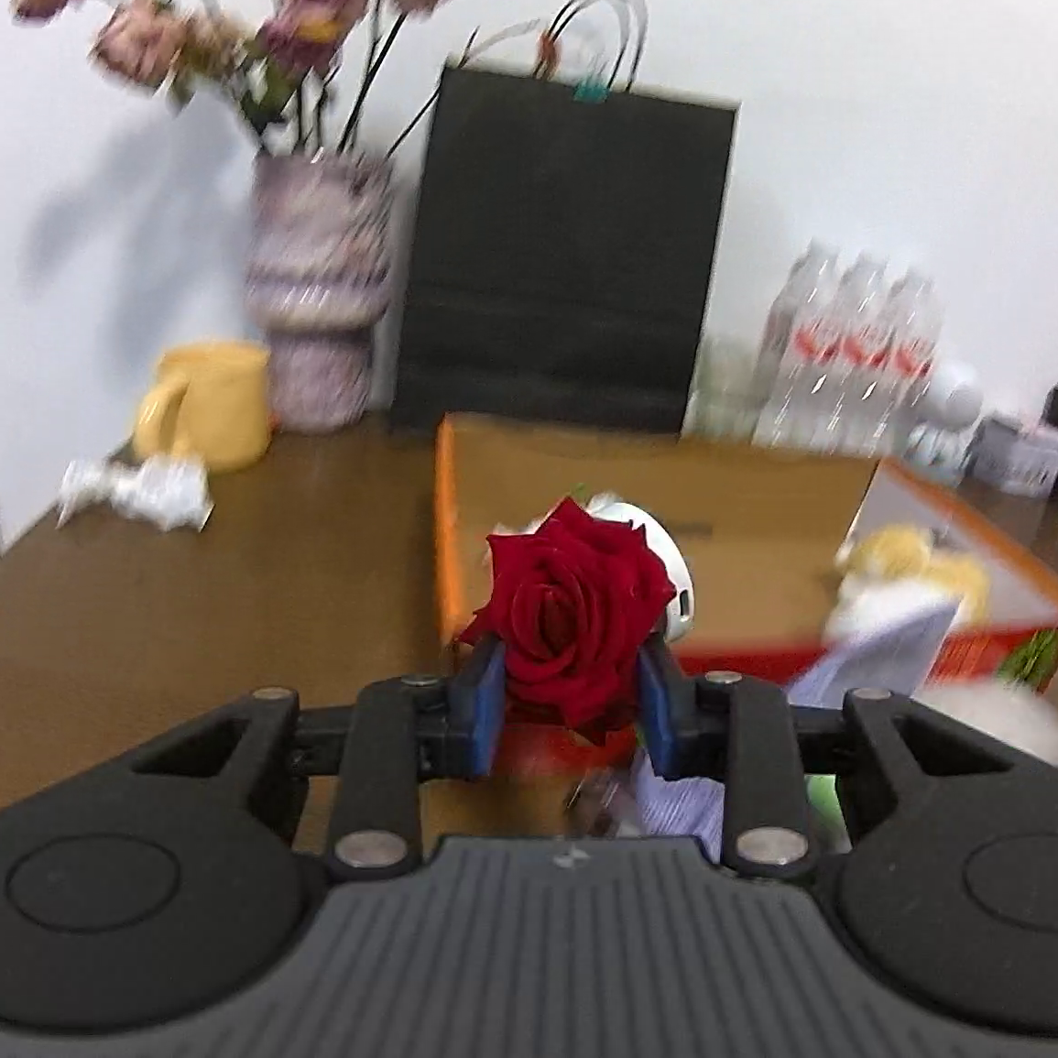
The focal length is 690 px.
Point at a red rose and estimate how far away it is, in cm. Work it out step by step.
Pixel: (579, 593)
Endpoints: (532, 706), (597, 520)
Apparent size = √((597 - 532)² + (706 - 520)²) = 197 px
Physical size ≈ 4.4 cm
Depth = focal length × physical size / apparent size = 690 × 4.4 / 197 = 15.4 cm
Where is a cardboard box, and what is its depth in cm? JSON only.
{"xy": [758, 522], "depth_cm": 49.2}
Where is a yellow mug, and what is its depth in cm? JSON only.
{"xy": [202, 407], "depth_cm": 45.0}
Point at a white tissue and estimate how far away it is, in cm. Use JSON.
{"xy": [162, 493], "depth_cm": 39.3}
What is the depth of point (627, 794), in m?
0.235
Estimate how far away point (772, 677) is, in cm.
24.9
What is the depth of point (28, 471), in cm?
65.7
